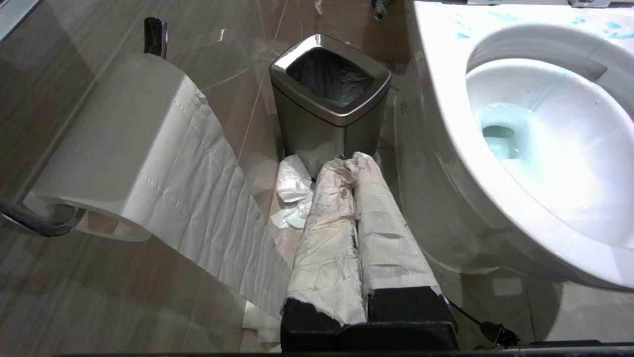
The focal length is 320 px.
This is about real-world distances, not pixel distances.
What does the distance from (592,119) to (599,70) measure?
3.16 inches

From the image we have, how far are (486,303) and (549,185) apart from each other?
29.9 cm

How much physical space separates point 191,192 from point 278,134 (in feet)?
2.155

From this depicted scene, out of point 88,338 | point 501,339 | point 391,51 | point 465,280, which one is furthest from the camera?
point 391,51

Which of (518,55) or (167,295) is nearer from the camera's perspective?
(167,295)

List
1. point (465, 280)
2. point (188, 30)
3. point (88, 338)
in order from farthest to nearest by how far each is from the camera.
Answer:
point (465, 280)
point (188, 30)
point (88, 338)

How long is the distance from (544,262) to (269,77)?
0.617m

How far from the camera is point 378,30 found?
0.998 m

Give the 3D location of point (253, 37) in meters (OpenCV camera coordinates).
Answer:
(-0.125, -0.273, 0.609)

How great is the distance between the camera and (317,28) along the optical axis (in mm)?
1029

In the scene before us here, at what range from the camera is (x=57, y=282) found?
0.222 m

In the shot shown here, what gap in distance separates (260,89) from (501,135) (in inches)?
19.85

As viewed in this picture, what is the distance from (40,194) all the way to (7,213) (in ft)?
0.054

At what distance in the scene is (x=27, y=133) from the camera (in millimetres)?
203

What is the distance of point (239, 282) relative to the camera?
1.015ft

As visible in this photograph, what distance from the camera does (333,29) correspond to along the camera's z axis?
1021 millimetres

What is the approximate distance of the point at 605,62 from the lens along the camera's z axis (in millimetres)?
522

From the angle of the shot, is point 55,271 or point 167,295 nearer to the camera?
point 55,271

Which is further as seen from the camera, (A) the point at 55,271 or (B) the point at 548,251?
(B) the point at 548,251

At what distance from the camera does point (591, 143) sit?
1.761ft

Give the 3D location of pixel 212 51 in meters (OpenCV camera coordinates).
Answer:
(-0.146, -0.177, 0.438)

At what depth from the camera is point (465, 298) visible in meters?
0.705

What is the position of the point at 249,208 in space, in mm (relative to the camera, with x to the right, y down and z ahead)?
(-70, 27, 324)
